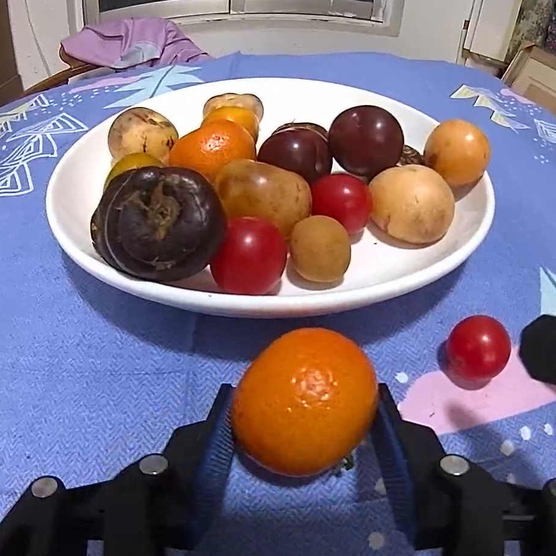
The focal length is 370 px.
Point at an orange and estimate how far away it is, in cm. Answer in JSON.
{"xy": [306, 397], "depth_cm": 9.3}
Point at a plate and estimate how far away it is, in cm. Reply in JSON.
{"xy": [380, 260], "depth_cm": 17.4}
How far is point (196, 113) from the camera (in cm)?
25.7
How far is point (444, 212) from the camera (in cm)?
16.6
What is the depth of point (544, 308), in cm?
17.5
